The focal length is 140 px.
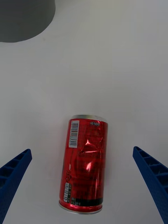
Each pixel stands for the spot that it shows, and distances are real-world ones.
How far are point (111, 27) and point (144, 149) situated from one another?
22.7 centimetres

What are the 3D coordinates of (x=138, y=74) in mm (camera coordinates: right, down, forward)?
(96, -65, 237)

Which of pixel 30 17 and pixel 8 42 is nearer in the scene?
pixel 30 17

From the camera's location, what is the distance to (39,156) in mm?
197

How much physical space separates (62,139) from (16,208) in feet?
0.352

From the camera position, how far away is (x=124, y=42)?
25.3cm

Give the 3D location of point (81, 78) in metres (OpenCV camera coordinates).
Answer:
(-0.003, -0.058, 0.232)

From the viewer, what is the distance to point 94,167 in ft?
0.501

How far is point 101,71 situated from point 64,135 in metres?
0.125

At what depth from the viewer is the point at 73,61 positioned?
239 mm

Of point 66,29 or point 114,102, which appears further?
point 66,29

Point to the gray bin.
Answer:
(24, 17)

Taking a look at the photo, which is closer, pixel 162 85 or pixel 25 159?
pixel 25 159

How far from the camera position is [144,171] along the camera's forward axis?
11.2cm

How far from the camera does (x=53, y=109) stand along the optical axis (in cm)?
21.7

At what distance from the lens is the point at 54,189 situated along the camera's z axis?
0.187m

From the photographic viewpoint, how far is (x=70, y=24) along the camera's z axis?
0.846 feet
